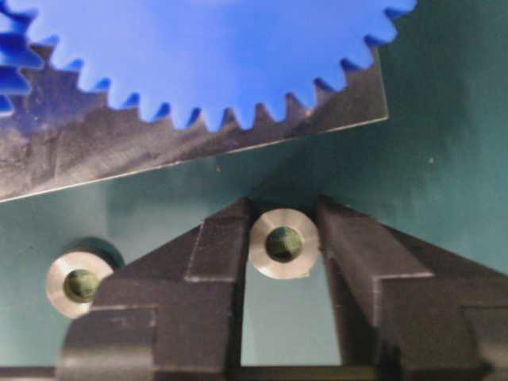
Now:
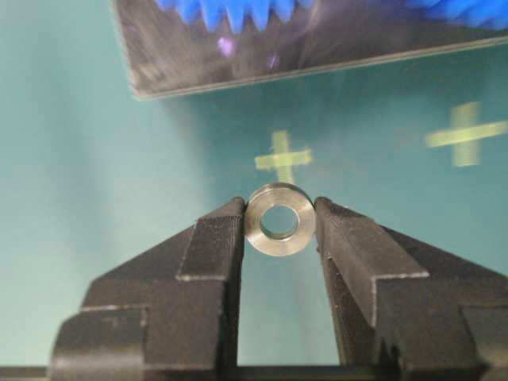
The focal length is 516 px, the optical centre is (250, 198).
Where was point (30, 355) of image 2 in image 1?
out of view
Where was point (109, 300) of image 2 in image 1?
on the gripper
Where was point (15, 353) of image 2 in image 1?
out of view
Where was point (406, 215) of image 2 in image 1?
[263, 338]
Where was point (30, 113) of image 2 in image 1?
out of view
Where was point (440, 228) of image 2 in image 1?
[308, 352]
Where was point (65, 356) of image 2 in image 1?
on the gripper
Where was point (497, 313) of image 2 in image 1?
on the gripper
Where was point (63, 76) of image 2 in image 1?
out of view
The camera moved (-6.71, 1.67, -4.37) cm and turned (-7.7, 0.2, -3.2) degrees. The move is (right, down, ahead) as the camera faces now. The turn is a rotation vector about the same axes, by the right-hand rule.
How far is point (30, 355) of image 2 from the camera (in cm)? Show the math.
Same point in image 1: out of view, so can't triangulate
Depth by eye: about 25.6 cm
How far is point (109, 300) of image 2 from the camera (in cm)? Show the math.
Same point in image 1: it moves with the camera, so can't triangulate
Depth by eye: about 8.5 cm
